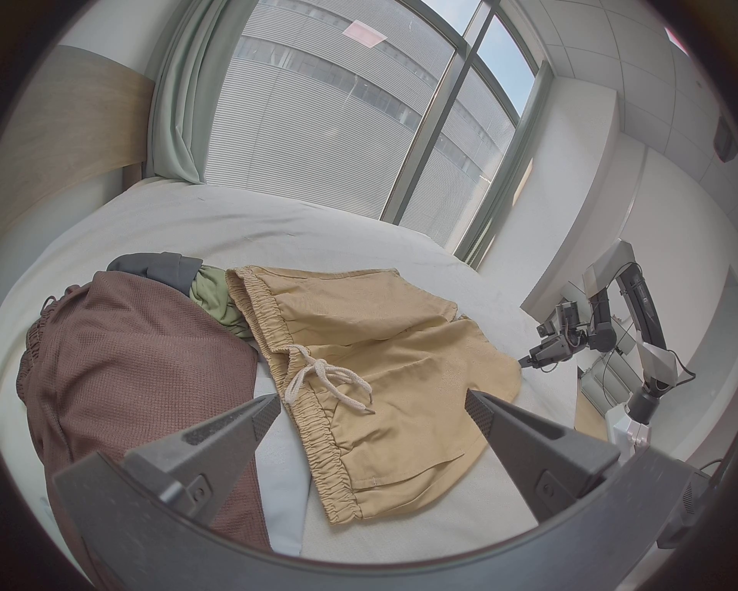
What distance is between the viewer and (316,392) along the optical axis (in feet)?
0.649

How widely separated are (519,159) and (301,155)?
205.1 centimetres

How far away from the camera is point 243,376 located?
176 mm

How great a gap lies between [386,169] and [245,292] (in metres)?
1.464

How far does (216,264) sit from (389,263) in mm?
509

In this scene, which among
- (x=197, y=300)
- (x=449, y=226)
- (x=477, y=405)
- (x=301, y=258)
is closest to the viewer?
(x=477, y=405)

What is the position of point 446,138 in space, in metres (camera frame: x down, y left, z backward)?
(-1.233, -0.612, -1.247)

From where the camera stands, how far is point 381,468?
6.17 inches

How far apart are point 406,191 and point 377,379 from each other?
1460 millimetres

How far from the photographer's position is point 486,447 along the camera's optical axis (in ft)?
0.710

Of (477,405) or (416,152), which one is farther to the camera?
(416,152)

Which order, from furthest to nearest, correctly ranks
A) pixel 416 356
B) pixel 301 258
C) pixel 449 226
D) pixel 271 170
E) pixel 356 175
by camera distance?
pixel 449 226 > pixel 356 175 > pixel 271 170 > pixel 301 258 > pixel 416 356

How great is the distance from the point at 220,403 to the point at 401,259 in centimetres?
72.5

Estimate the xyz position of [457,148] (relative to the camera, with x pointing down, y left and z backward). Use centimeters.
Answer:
(-123.3, -74.3, -134.6)

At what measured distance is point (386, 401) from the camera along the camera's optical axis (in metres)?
0.241

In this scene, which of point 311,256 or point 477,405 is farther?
point 311,256

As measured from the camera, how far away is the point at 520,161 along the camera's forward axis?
146.2 centimetres

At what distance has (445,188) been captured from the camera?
1560mm

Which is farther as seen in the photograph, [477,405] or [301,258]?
[301,258]

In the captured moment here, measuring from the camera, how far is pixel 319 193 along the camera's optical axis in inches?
47.30

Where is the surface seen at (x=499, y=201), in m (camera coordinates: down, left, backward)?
(-0.966, -1.329, -1.690)

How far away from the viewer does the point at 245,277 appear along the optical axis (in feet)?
0.730

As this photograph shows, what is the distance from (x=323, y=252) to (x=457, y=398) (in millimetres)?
470
